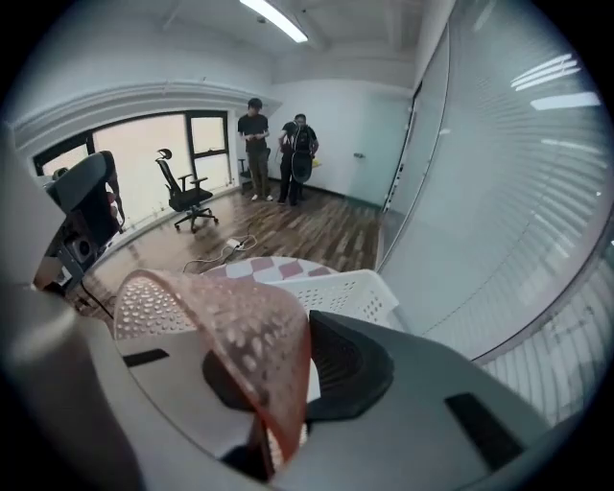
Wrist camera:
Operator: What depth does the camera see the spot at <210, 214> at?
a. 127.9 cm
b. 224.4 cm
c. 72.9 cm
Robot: b. 224.4 cm
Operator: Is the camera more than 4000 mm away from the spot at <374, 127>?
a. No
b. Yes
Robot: a. No
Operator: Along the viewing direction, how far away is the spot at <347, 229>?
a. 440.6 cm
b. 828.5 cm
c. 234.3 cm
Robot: c. 234.3 cm
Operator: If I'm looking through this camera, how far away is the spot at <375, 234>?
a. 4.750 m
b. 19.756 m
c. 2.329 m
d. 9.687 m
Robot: c. 2.329 m
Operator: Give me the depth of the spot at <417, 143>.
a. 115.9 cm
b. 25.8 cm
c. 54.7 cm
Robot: a. 115.9 cm
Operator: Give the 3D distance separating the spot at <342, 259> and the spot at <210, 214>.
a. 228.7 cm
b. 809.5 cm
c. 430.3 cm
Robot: a. 228.7 cm
